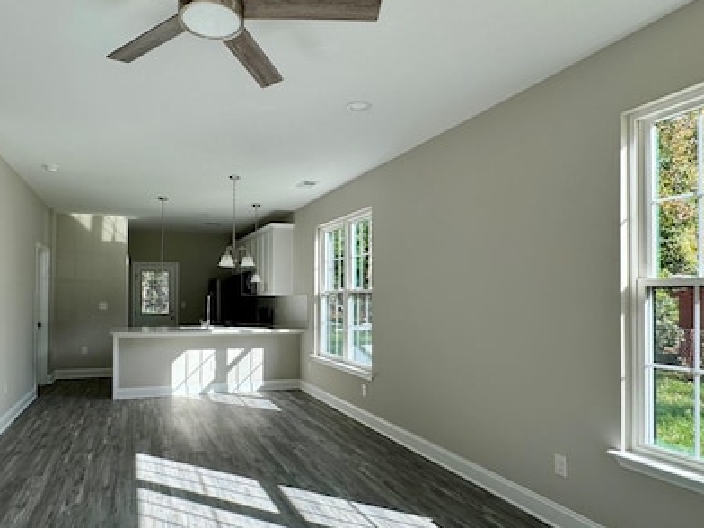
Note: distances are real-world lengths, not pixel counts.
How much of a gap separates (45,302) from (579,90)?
22.9 ft

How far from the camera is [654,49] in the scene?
103 inches

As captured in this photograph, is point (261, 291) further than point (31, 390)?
Yes

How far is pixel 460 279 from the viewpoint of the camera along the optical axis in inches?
151

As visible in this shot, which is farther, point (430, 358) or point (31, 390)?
point (31, 390)

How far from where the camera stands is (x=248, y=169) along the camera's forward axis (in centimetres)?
494

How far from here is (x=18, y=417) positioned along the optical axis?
184 inches

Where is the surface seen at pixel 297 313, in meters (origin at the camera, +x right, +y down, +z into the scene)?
(-0.87, 0.75, 7.06)

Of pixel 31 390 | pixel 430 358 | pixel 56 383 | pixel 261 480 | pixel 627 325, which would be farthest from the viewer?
pixel 56 383

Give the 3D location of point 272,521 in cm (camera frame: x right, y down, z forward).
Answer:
(-49, 155, 274)

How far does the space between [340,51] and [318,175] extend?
2.65 metres

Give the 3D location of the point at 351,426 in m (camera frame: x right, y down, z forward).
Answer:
(-0.04, 1.71, 4.95)

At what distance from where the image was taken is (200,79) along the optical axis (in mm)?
2895

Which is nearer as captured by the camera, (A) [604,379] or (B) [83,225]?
(A) [604,379]

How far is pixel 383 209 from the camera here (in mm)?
4933

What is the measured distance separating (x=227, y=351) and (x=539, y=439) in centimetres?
460

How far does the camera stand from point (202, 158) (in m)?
4.52

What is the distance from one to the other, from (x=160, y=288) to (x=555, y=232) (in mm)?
8412

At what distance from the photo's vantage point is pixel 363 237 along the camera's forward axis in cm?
553

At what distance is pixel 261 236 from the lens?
7551mm

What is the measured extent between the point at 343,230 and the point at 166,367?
3018 millimetres

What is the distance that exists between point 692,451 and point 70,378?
7770 mm

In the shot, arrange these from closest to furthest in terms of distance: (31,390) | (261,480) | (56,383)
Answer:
(261,480) < (31,390) < (56,383)
